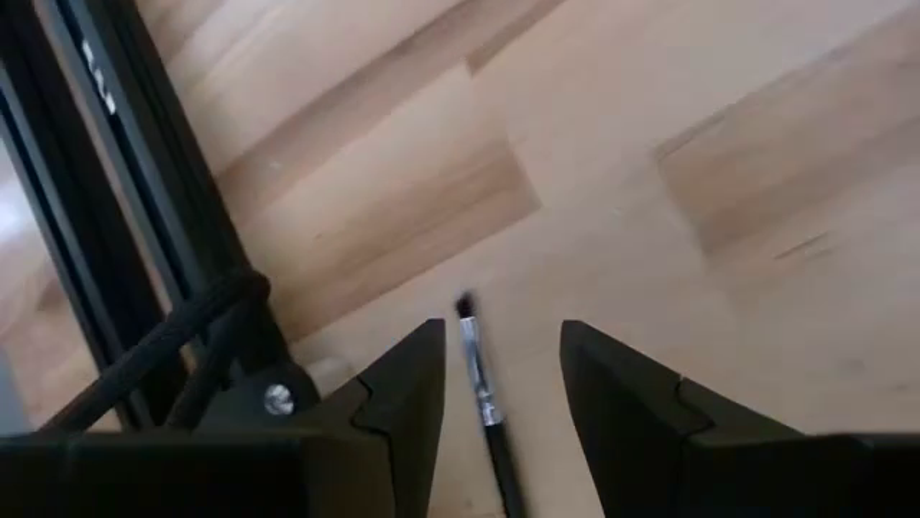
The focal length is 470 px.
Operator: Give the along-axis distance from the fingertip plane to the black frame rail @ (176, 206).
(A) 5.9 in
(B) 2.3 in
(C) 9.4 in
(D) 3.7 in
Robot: B
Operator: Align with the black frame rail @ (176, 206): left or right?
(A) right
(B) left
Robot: B
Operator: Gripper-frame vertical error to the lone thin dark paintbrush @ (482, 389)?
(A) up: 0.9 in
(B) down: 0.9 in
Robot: B
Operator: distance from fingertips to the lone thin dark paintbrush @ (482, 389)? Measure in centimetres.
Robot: 2.9 cm.
